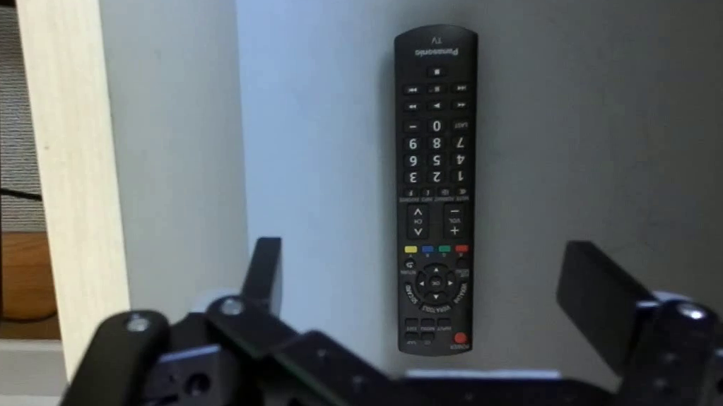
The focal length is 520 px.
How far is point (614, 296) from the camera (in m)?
0.130
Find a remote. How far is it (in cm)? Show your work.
Location: (437, 47)
Opposite edges: (436, 25), (436, 355)
Size in pixels = 355 - 25 = 330 px
Physical size ≈ 21.7 cm
Distance from the camera = focal length × physical size / size in pixels = 520 × 21.7 / 330 = 34.2 cm
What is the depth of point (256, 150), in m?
0.348
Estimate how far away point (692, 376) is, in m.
0.087
